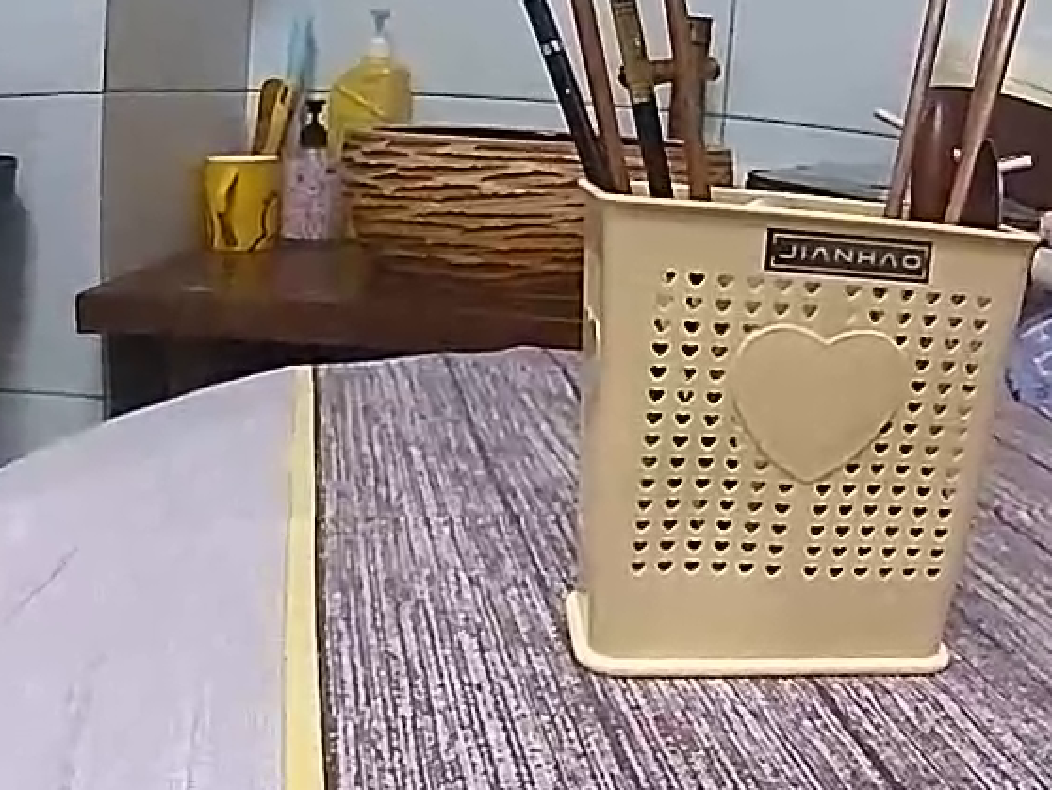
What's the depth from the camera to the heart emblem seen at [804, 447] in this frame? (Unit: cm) roughly 35.2 cm
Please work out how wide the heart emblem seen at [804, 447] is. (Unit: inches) roughly 2.0 in
